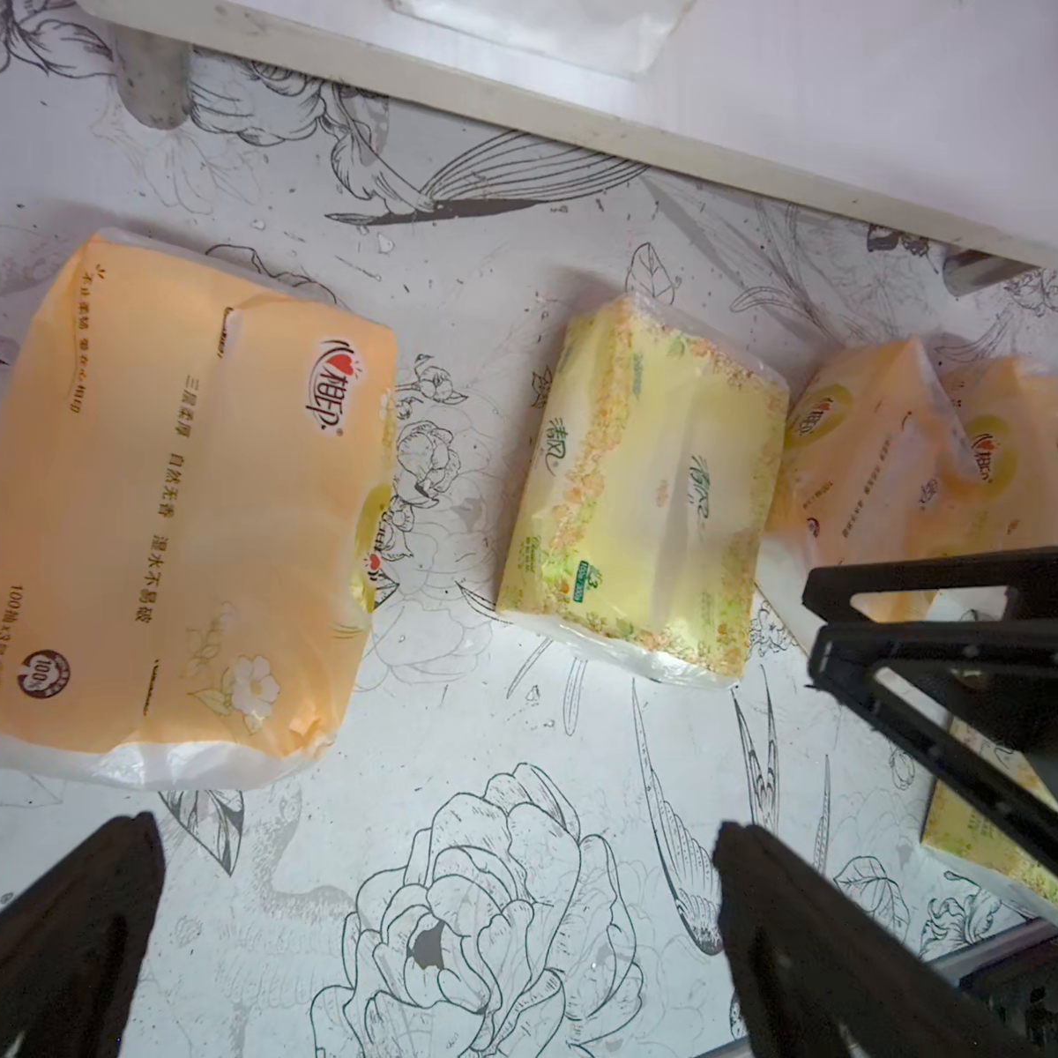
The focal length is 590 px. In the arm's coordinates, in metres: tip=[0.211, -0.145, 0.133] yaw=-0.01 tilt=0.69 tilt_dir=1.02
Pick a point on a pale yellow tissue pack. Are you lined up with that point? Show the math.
Pale yellow tissue pack: pixel (159, 592)
Where the gripper would land if it went straight down: (329, 736)
Error right in the picture ≈ -0.045 m
Error up in the picture ≈ 0.040 m
Picture right, in the arm's axes = (cos(yaw), sin(yaw)) = (cos(-0.01), sin(-0.01)) = (1.000, -0.010)
Picture up, in the arm's axes = (-sin(yaw), cos(yaw)) = (0.010, 1.000)
Move = error right × picture right + error up × picture up = -0.045 × (1.000, -0.010) + 0.040 × (0.010, 1.000) = (-0.045, 0.040) m
Target = tip + move = (0.211, -0.145) + (-0.045, 0.040) = (0.166, -0.105) m
Distance to move = √((-0.045)² + 0.040²) = 0.060 m
Lined up (within 0.02 m)? 0.060 ≥ 0.02, so no
